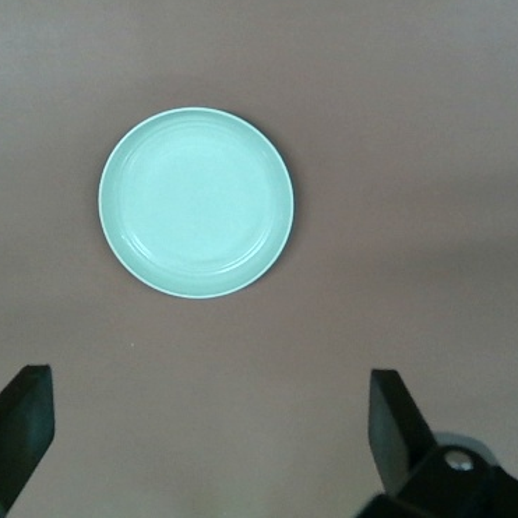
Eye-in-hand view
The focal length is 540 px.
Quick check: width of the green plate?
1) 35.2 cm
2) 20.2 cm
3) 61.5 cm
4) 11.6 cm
2) 20.2 cm
